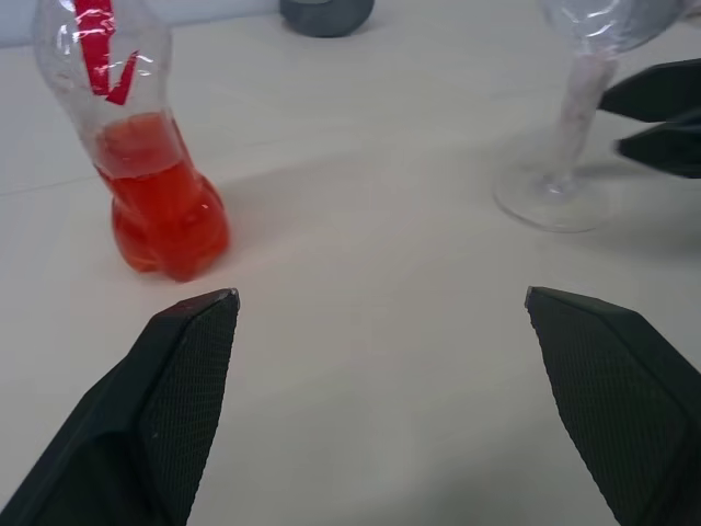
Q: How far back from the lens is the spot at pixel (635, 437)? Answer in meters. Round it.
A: 0.07 metres
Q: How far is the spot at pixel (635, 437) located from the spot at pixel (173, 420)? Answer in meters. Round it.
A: 0.07 metres
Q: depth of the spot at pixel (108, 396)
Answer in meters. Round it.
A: 0.06 metres
